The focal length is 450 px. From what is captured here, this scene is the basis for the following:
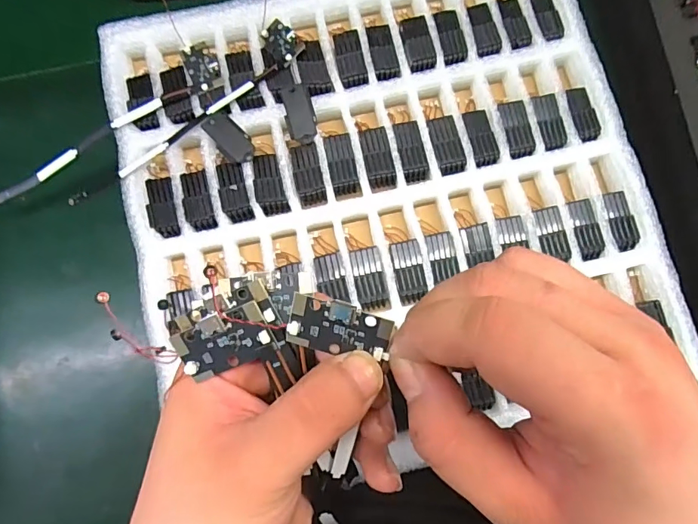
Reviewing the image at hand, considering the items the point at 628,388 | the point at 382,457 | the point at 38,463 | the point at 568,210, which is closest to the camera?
the point at 628,388

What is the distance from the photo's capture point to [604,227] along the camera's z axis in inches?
11.71

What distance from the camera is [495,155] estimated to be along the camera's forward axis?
0.312m

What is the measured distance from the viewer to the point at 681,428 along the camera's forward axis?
11.1 centimetres

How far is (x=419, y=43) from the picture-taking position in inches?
12.85

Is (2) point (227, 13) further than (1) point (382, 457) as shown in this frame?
Yes

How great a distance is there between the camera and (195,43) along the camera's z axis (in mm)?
326

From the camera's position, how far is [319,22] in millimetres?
332

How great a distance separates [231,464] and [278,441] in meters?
0.018

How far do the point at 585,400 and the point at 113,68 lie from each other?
1.161ft

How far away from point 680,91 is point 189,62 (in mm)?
348

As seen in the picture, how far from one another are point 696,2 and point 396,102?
24.3 centimetres

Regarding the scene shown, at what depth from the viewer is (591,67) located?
1.030ft

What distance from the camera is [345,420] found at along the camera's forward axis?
0.478 ft

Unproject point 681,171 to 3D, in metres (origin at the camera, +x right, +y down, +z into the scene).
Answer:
(0.240, -0.065, 0.321)

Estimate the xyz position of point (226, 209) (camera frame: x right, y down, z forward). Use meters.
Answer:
(-0.083, -0.035, 0.307)

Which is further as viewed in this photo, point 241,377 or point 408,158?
point 408,158

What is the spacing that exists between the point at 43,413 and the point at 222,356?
0.269 meters

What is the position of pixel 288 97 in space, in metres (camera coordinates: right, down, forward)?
(-0.042, -0.114, 0.313)

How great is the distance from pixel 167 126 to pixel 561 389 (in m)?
0.302

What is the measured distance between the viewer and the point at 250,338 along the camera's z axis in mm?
164

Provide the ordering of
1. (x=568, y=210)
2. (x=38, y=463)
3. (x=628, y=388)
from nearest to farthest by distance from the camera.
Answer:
(x=628, y=388) < (x=568, y=210) < (x=38, y=463)

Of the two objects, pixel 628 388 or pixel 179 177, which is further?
pixel 179 177
